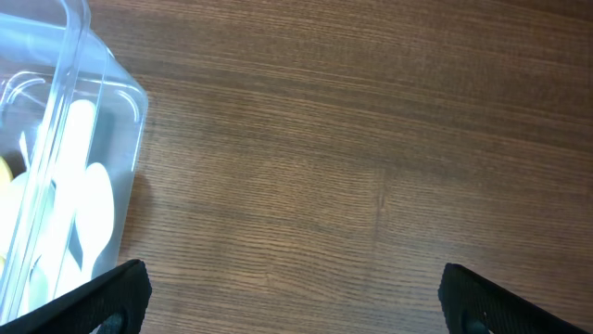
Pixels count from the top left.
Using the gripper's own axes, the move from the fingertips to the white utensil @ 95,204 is 5.2 inches left, 1.4 inches down and 3.8 inches forward.
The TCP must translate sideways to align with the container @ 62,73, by 4.0 inches left.
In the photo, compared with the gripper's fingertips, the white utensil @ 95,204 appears higher.
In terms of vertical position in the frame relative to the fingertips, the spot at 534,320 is further down.
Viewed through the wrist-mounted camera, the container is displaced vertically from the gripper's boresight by 2.1 inches up.
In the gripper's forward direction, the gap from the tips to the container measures 2.5 inches.
